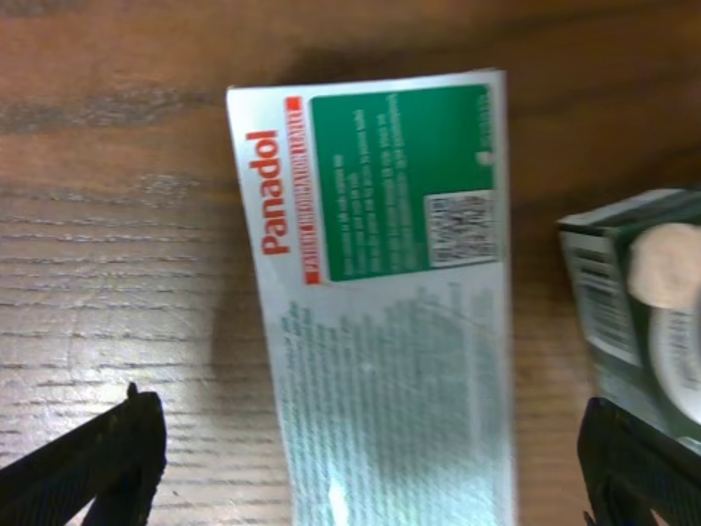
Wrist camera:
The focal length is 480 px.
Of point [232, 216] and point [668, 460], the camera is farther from point [232, 216].
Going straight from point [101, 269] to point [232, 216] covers 0.033 m.
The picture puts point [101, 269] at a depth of 0.112 m.
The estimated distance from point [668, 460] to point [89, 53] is 0.133 m.
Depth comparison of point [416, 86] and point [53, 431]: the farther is point [53, 431].
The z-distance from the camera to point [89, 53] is 0.105 m.
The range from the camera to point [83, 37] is 0.105 m.
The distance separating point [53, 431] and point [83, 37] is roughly 0.092 m.
